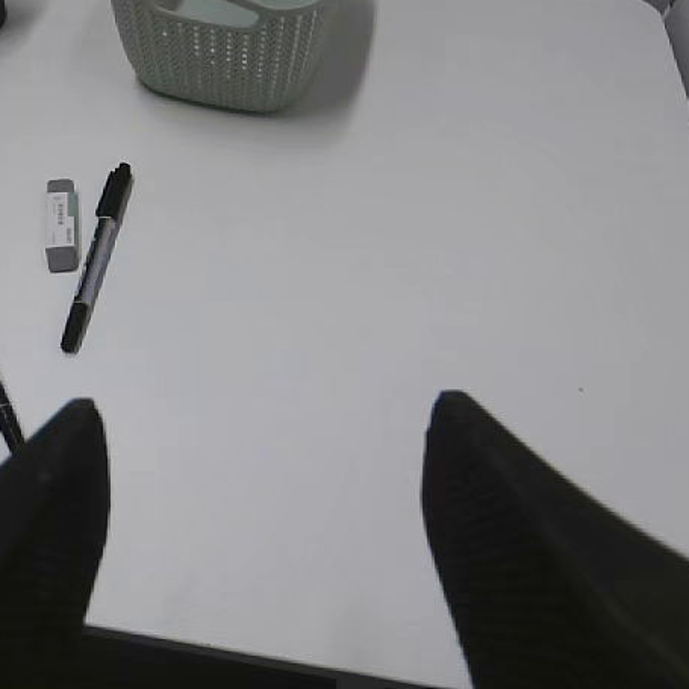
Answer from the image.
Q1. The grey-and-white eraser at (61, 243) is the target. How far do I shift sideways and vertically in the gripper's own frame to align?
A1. Left: 11.3 cm and down: 7.2 cm

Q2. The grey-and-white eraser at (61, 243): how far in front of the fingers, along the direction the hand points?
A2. 29.8 cm

